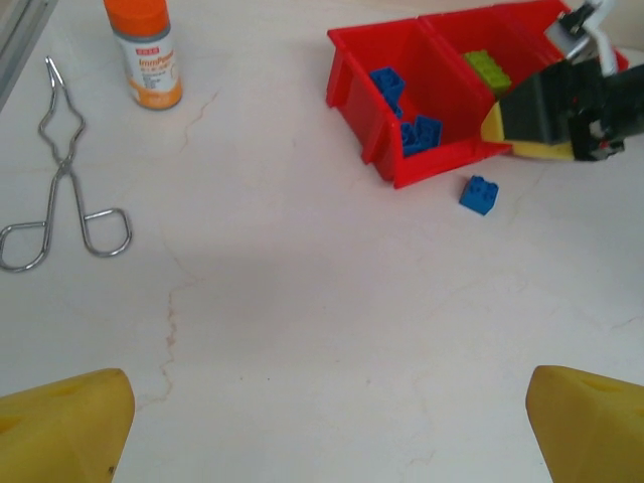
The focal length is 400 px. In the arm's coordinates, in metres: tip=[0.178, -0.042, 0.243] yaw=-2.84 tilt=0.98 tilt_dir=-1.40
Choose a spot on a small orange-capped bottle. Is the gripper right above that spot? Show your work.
Small orange-capped bottle: pixel (144, 51)
Where the gripper would land: (271, 440)
Gap right in the image ~ -0.141 m
Gap up in the image ~ 0.315 m
Image right, in the arm's axes = (cos(yaw), sin(yaw)) = (cos(-2.84), sin(-2.84)) = (-0.955, -0.297)
Image up, in the arm's axes = (-sin(yaw), cos(yaw)) = (0.297, -0.955)
Move = gap right * image right + gap up * image up = -0.141 * (-0.955, -0.297) + 0.315 * (0.297, -0.955) = (0.228, -0.259) m
New position = tip + move = (0.178, -0.042) + (0.228, -0.259) = (0.406, -0.301) m
Distance to move = sqrt(0.228**2 + (-0.259)**2) = 0.345 m
Lined up (within 0.02 m)? 0.345 >= 0.02, so no
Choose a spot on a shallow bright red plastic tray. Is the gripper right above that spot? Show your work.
Shallow bright red plastic tray: pixel (443, 162)
Where the gripper would land: (271, 440)
Gap right in the image ~ 0.158 m
Gap up in the image ~ 0.257 m
Image right, in the arm's axes = (cos(yaw), sin(yaw)) = (cos(-2.84), sin(-2.84)) = (-0.955, -0.297)
Image up, in the arm's axes = (-sin(yaw), cos(yaw)) = (0.297, -0.955)
Move = gap right * image right + gap up * image up = 0.158 * (-0.955, -0.297) + 0.257 * (0.297, -0.955) = (-0.075, -0.292) m
New position = tip + move = (0.178, -0.042) + (-0.075, -0.292) = (0.103, -0.334) m
Distance to move = sqrt((-0.075)**2 + (-0.292)**2) = 0.301 m
Lined up (within 0.02 m)? 0.301 >= 0.02, so no
